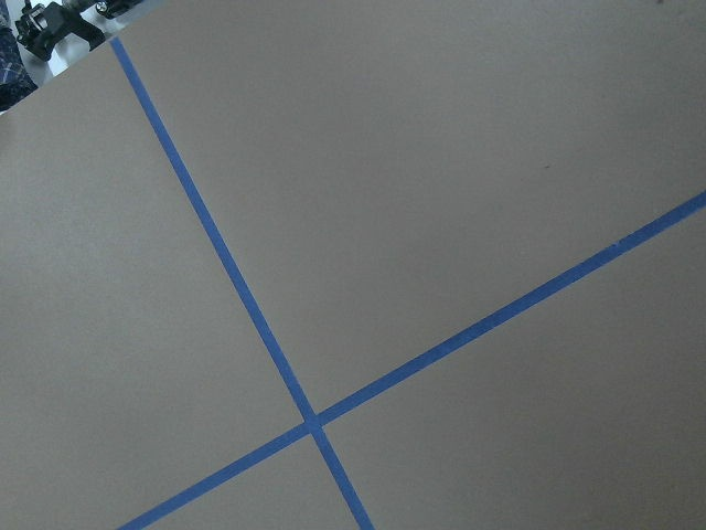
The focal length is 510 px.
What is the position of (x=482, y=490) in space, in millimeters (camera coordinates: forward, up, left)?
(377, -164, -95)

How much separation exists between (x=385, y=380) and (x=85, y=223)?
0.30 metres

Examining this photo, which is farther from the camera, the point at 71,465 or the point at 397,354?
the point at 71,465

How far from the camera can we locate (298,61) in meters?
0.44

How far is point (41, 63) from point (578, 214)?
0.60m

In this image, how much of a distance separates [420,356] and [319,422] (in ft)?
0.31

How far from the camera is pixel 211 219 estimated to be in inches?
17.18

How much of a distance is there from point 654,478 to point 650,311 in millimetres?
117

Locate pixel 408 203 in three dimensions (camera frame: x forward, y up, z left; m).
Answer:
(0.409, 0.051, -0.044)

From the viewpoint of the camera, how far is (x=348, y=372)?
0.40m

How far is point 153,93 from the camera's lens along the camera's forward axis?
0.46 metres

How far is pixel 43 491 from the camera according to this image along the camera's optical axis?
1.434 feet

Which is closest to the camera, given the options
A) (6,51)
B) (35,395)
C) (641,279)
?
(641,279)

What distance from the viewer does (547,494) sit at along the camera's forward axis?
1.210 ft

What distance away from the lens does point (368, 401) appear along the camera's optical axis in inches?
15.66

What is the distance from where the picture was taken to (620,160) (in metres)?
0.38

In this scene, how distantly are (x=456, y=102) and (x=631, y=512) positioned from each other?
1.079 feet

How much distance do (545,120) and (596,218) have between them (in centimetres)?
8.4

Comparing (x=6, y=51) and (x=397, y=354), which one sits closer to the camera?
(x=397, y=354)

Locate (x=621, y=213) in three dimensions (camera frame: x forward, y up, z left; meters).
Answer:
(0.380, 0.040, -0.199)

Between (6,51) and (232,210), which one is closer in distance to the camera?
(232,210)

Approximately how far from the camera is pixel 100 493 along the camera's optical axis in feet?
1.40

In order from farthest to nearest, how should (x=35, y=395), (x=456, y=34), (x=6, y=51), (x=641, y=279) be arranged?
(x=6, y=51) → (x=35, y=395) → (x=456, y=34) → (x=641, y=279)
